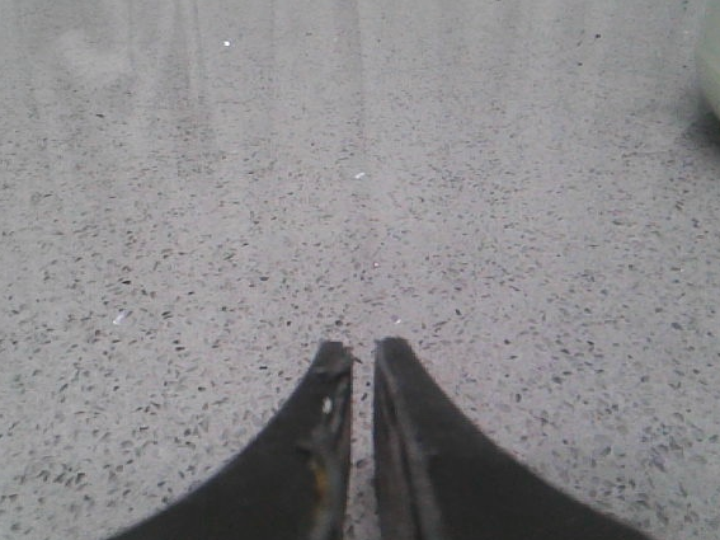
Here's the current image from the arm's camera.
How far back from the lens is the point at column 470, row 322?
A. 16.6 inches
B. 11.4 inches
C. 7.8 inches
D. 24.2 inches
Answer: C.
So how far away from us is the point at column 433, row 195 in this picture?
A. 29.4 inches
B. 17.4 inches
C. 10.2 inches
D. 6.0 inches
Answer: C.
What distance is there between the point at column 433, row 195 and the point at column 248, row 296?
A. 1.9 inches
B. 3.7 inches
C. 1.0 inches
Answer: B.
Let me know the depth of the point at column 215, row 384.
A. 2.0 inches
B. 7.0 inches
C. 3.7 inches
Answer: B.
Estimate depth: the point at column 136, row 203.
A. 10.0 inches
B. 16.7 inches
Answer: A.
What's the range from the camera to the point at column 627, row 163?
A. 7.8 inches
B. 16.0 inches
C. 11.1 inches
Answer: C.
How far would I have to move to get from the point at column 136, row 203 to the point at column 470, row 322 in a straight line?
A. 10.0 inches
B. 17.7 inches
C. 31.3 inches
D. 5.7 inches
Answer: D.
